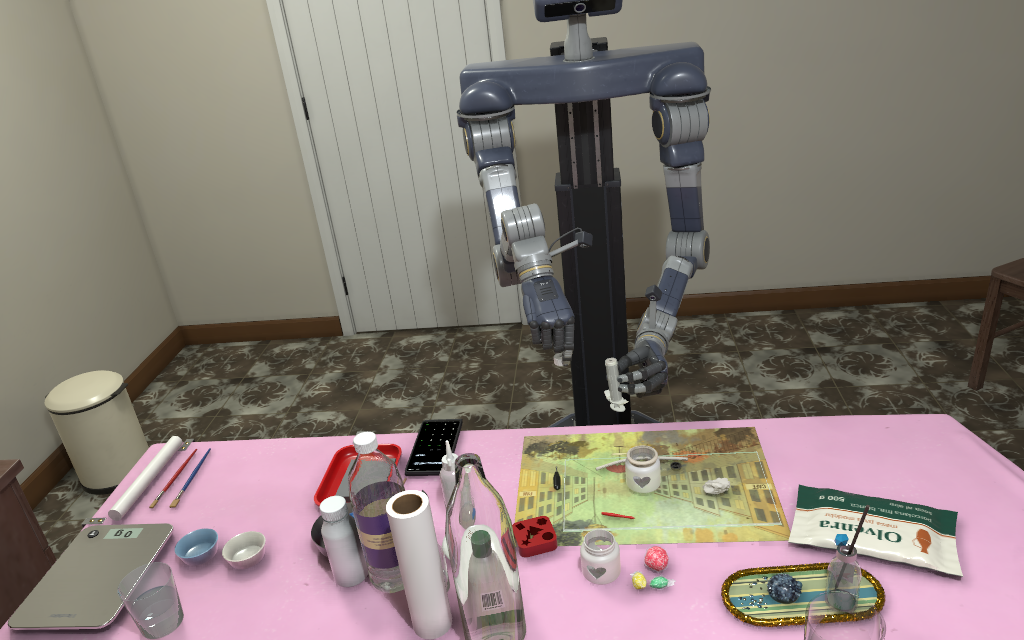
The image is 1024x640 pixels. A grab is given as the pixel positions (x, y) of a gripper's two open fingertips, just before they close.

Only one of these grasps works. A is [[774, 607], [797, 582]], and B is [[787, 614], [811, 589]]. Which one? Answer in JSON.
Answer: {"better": "A", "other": "slips"}

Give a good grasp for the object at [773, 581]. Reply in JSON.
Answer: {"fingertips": [[759, 588], [809, 598]]}

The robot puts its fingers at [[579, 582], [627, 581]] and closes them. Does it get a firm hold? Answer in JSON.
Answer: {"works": false, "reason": "misses"}

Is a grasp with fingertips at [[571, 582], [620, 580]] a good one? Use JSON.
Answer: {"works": false, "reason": "misses"}

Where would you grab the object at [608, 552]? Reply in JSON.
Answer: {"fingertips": [[571, 568], [632, 557]]}

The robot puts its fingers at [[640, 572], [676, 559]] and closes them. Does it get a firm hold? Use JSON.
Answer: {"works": true}

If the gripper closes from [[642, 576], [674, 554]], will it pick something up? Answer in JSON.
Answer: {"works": true}

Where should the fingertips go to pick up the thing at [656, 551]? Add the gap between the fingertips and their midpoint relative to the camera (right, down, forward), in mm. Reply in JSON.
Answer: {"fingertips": [[636, 563], [675, 564]], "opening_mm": 57, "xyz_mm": [211, 358, 1140]}

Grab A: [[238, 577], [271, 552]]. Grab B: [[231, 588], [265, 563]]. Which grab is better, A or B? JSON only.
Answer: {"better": "A", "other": "finger_hits_object"}

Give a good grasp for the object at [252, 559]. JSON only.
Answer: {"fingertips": [[227, 580], [278, 551]]}

